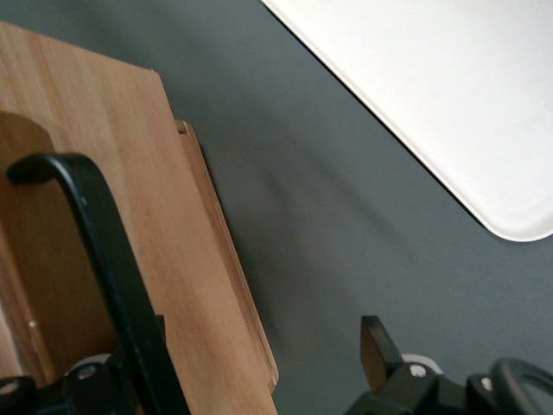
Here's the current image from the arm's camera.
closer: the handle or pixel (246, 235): The handle.
